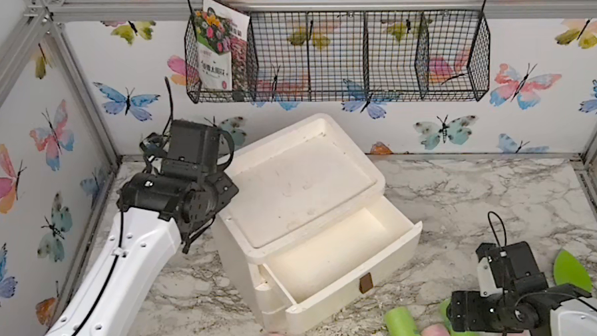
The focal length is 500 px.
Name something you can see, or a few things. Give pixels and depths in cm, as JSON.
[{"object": "white drawer cabinet", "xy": [309, 216], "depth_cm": 81.2}]
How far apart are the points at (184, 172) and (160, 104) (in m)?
0.611
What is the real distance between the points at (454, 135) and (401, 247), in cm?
53.1
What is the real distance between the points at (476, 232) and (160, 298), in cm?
67.5
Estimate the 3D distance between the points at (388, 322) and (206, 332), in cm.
34.2
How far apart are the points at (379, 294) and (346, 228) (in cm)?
18.8
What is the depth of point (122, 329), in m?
0.477
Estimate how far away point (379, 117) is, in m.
1.190
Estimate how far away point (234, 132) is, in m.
1.218
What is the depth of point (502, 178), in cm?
119.1
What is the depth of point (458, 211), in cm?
113.1
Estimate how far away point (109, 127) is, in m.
1.190
